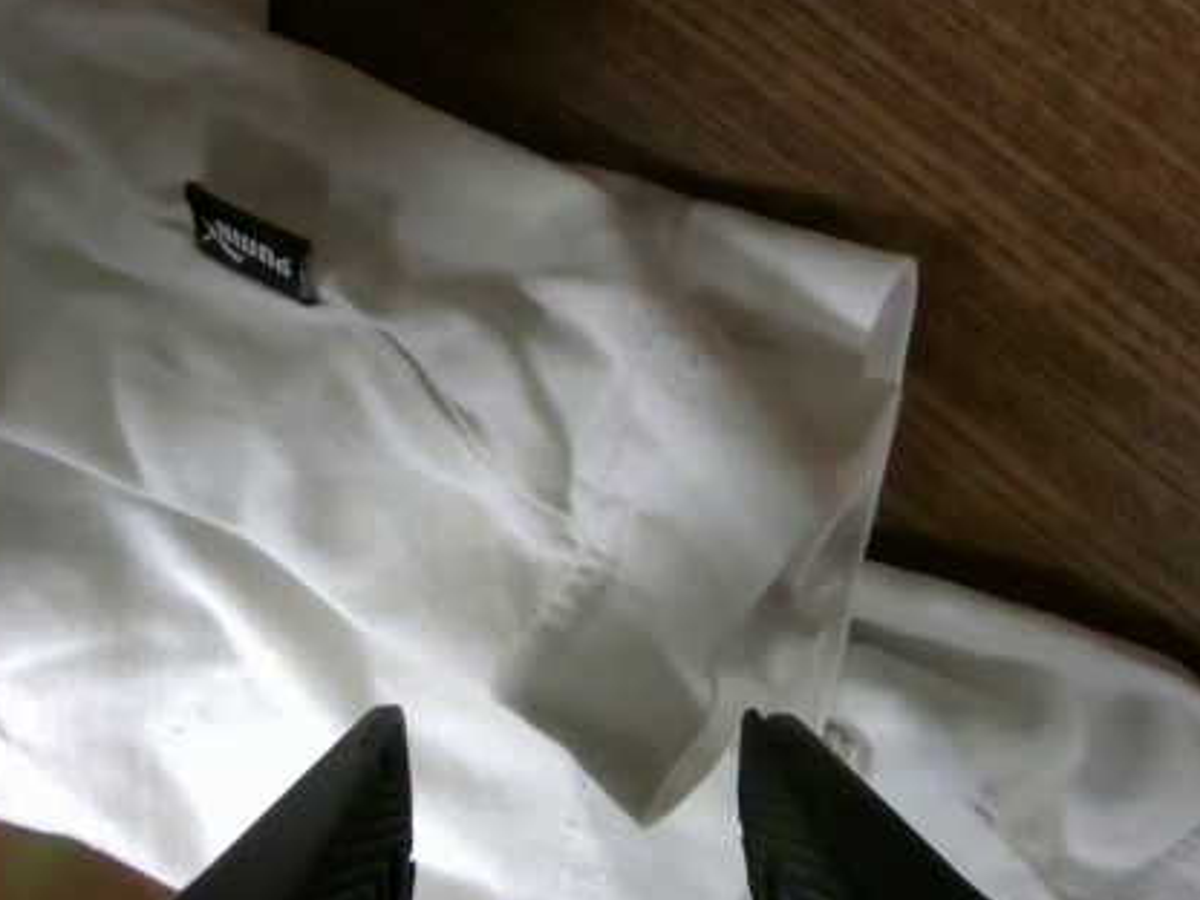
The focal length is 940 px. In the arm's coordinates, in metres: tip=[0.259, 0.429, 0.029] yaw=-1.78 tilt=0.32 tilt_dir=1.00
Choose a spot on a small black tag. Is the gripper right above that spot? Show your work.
Small black tag: pixel (243, 240)
Where the gripper would land: (628, 683)
Gap right in the image ≈ -0.051 m
Gap up in the image ≈ 0.046 m
Image right, in the arm's axes = (cos(yaw), sin(yaw)) = (cos(-1.78), sin(-1.78)) = (-0.208, -0.978)
Image up, in the arm's axes = (-sin(yaw), cos(yaw)) = (0.978, -0.208)
Move = gap right × image right + gap up × image up = -0.051 × (-0.208, -0.978) + 0.046 × (0.978, -0.208) = (0.056, 0.040) m
Target = tip + move = (0.259, 0.429) + (0.056, 0.040) = (0.315, 0.469) m
Distance to move = √(0.056² + 0.040²) = 0.069 m
Lined up (within 0.02 m)? 0.069 ≥ 0.02, so no
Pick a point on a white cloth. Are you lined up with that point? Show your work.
White cloth: pixel (128, 514)
Where the gripper would land: (628, 683)
Gap right in the image ≈ -0.080 m
Gap up in the image ≈ 0.005 m
Image right, in the arm's axes = (cos(yaw), sin(yaw)) = (cos(-1.78), sin(-1.78)) = (-0.208, -0.978)
Image up, in the arm's axes = (-sin(yaw), cos(yaw)) = (0.978, -0.208)
Move = gap right × image right + gap up × image up = -0.080 × (-0.208, -0.978) + 0.005 × (0.978, -0.208) = (0.022, 0.077) m
Target = tip + move = (0.259, 0.429) + (0.022, 0.077) = (0.281, 0.506) m
Distance to move = √(0.022² + 0.077²) = 0.080 m
Lined up (within 0.02 m)? 0.080 ≥ 0.02, so no
